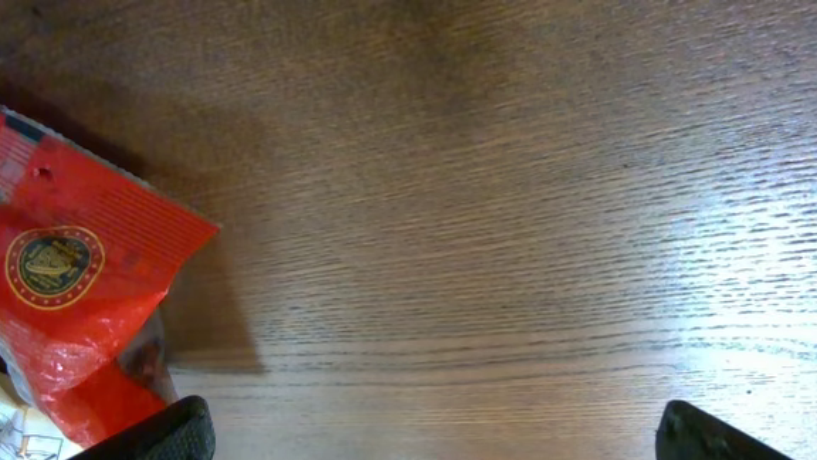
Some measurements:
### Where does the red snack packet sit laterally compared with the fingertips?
left 10.8 centimetres

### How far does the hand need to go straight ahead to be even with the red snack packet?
6.0 centimetres

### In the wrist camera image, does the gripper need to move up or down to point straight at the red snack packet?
up

